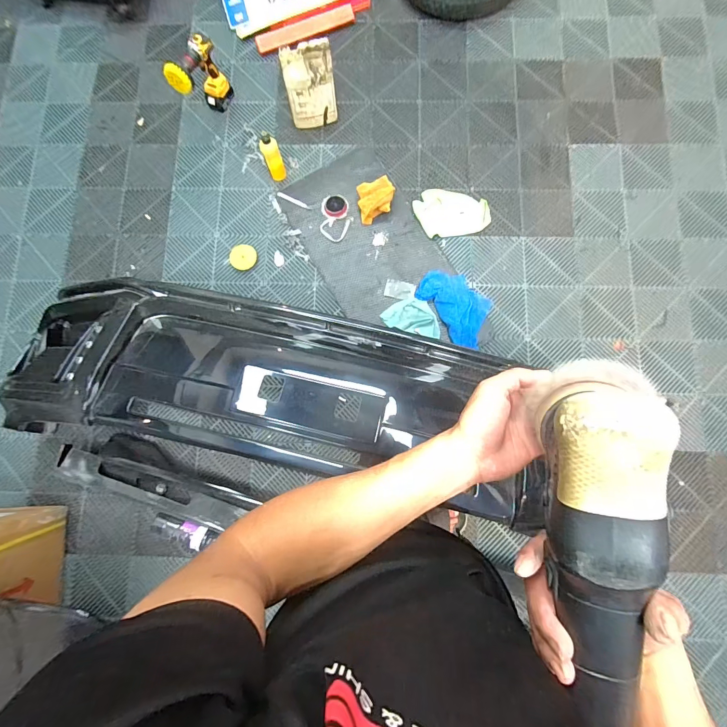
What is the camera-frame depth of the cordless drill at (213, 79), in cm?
133.3
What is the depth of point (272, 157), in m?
1.307
